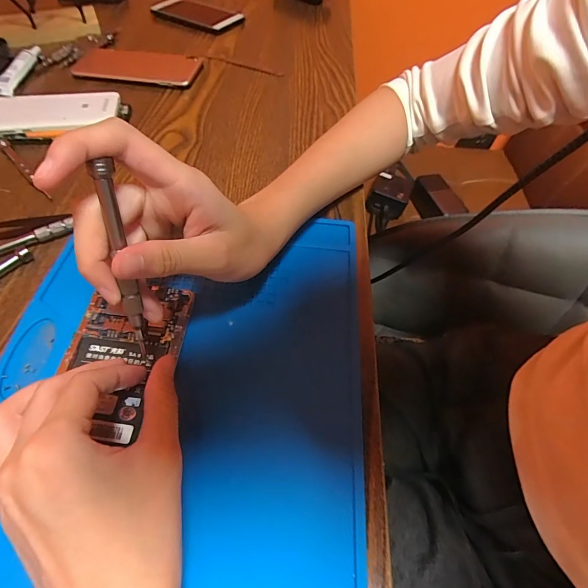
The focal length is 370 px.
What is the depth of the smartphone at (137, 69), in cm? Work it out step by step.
Opposite edges: (76, 62), (199, 73)
Actual size parallel to the image plane ≈ 15.5 cm
Size in the image = √((199 − 76)² + (73 − 62)²) = 123 px
Distance from the camera = focal length × actual size / size in the image = 370 × 15.5 / 123 = 46.6 cm
